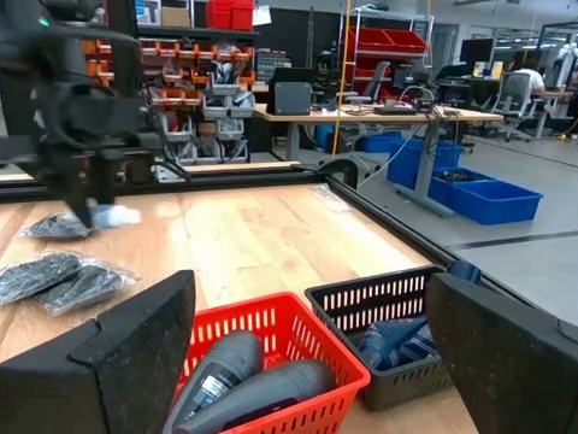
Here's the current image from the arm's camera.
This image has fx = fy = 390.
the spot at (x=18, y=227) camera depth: 54.0 centimeters.
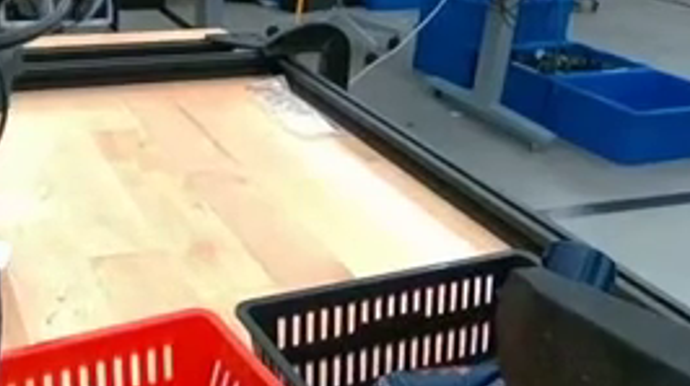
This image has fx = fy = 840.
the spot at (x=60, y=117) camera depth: 64.9 centimeters.
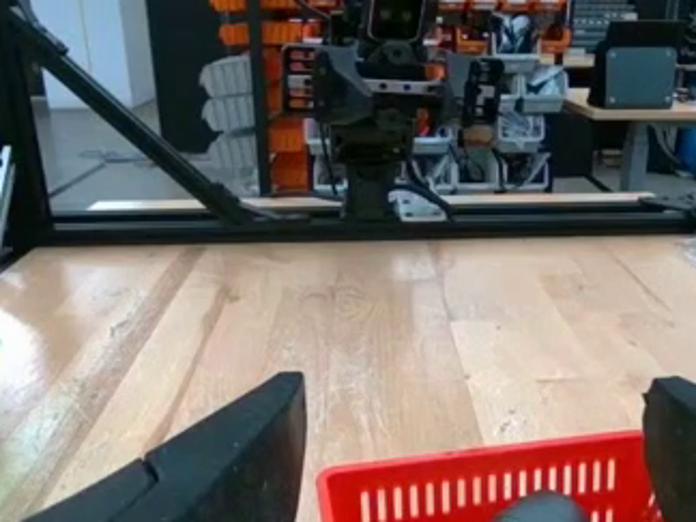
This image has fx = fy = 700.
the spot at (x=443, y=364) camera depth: 48.3 centimeters.
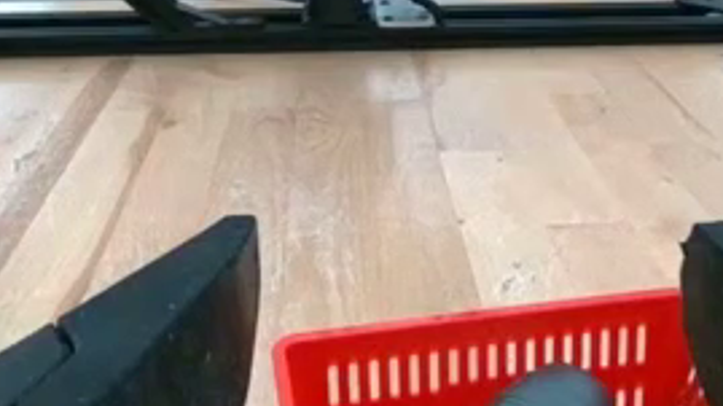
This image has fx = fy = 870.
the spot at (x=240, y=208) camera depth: 49.0 centimeters.
